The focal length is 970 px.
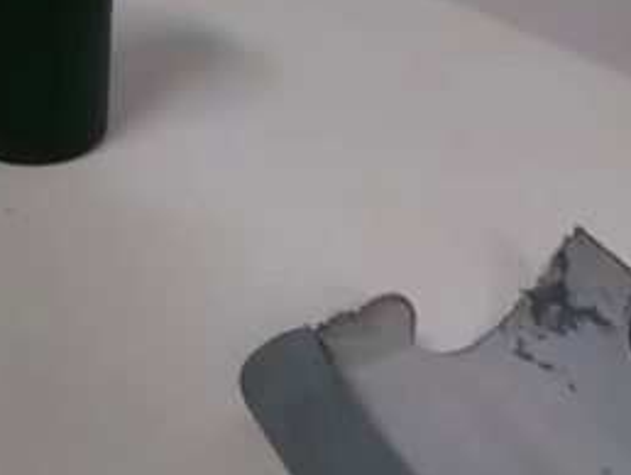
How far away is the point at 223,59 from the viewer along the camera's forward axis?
1.541 ft

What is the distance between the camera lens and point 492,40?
0.52m

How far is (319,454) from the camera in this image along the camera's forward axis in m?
0.24

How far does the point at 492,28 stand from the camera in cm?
54.1

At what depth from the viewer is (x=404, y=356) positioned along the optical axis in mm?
297

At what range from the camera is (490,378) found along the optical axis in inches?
11.55

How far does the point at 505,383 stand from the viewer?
0.29 metres

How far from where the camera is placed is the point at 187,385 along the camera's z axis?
27.7 cm

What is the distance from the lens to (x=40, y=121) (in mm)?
364
